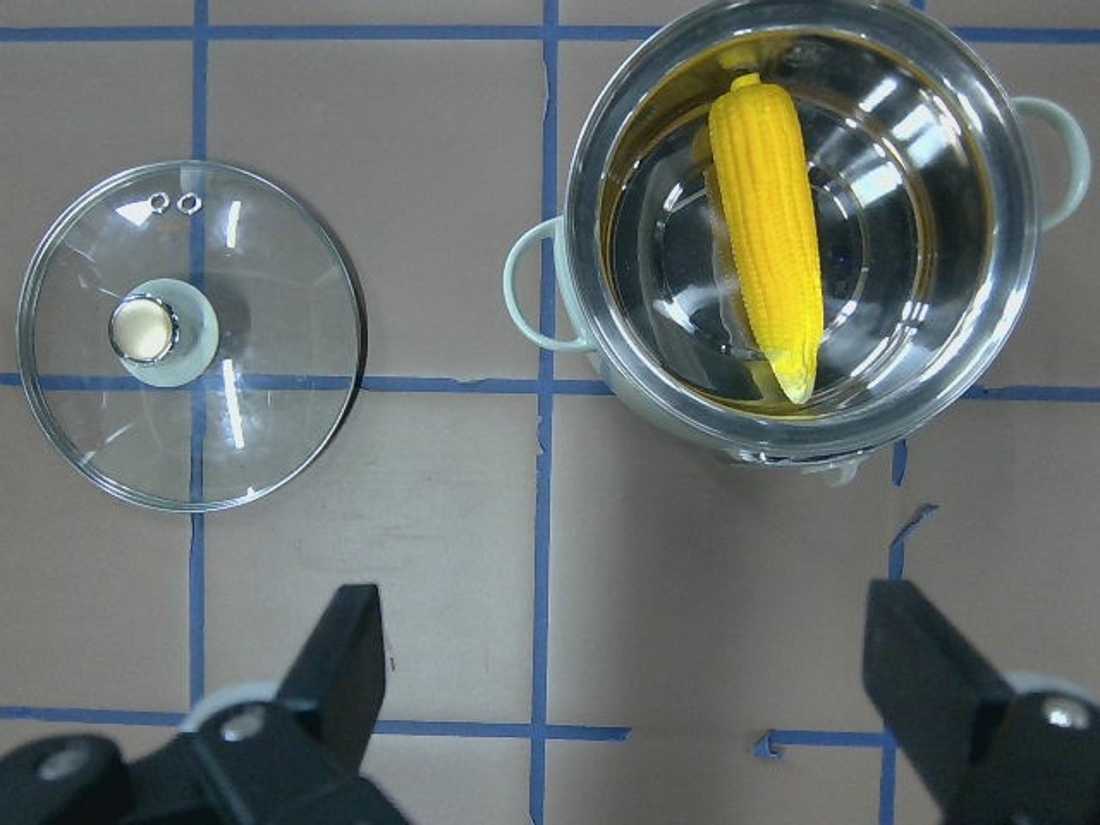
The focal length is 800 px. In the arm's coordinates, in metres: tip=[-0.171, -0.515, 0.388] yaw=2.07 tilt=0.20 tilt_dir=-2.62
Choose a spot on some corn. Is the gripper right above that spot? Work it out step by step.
Corn: at (758, 146)
Spot straight below the gripper: (598, 464)
Gap right in the image: about 0.089 m
Gap up in the image: about 0.182 m
Image right, in the arm's axes = (cos(yaw), sin(yaw)) = (cos(2.07), sin(2.07)) = (-0.479, 0.878)
Image up, in the arm's axes = (-sin(yaw), cos(yaw)) = (-0.878, -0.479)
Move = gap right * image right + gap up * image up = 0.089 * (-0.479, 0.878) + 0.182 * (-0.878, -0.479) = (-0.202, -0.009) m
Goal = tip + move = (-0.171, -0.515) + (-0.202, -0.009) = (-0.373, -0.524) m
Distance to move = sqrt((-0.202)^2 + (-0.009)^2) = 0.202 m
Lined up (within 0.02 m)? 0.202 >= 0.02, so no
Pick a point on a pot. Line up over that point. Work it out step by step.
Pot: at (922, 164)
Spot straight below the gripper: (598, 464)
Gap right in the image: about 0.181 m
Gap up in the image: about 0.173 m
Image right, in the arm's axes = (cos(yaw), sin(yaw)) = (cos(2.07), sin(2.07)) = (-0.479, 0.878)
Image up, in the arm's axes = (-sin(yaw), cos(yaw)) = (-0.878, -0.479)
Move = gap right * image right + gap up * image up = 0.181 * (-0.479, 0.878) + 0.173 * (-0.878, -0.479) = (-0.239, 0.076) m
Goal = tip + move = (-0.171, -0.515) + (-0.239, 0.076) = (-0.410, -0.439) m
Distance to move = sqrt((-0.239)^2 + 0.076^2) = 0.251 m
Lined up before moving (within 0.02 m)? 0.251 >= 0.02, so no
